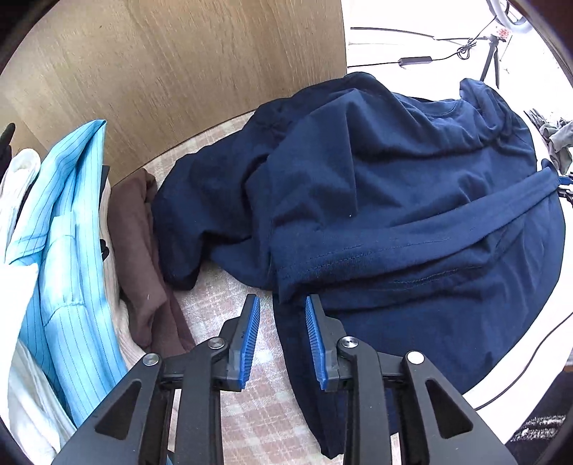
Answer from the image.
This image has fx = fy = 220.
Depth of the surface at column 308, row 110 from the viewer? Answer: 7.2 inches.
Give me the depth of the surface at column 376, row 197. Answer: 6.5 inches.
Does the surface at column 398, row 132 or the surface at column 348, row 268 sit farther from the camera? Answer: The surface at column 398, row 132.
Say the depth of the surface at column 244, row 155. Answer: 6.6 inches.
Guess how far the surface at column 423, row 323 is from the lens. Answer: 5.4 inches.
Estimate the distance between the camera and the surface at column 264, row 244. Answer: 6.1 inches.
